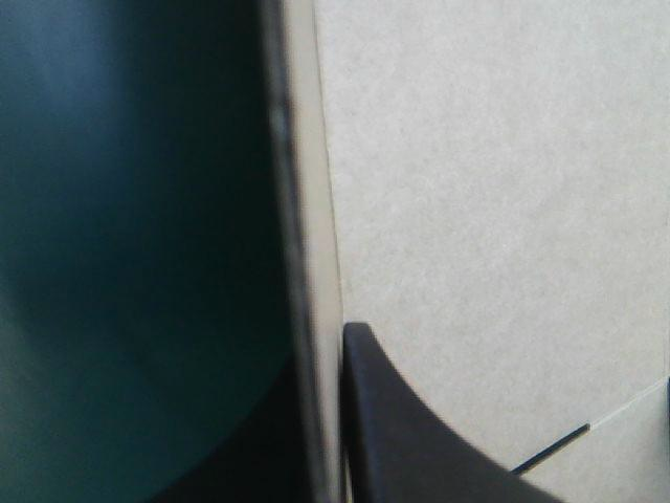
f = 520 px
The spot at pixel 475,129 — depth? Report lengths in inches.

Somewhere near 7.6 in.

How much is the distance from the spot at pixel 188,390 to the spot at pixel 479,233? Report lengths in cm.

Best guess: 11.9 cm.

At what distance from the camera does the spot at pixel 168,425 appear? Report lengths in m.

Depth: 0.163 m.

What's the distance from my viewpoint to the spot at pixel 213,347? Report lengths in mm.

Estimated at 163 mm.

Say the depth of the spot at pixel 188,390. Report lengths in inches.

6.4 in, roughly.

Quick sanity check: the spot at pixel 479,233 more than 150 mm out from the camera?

yes

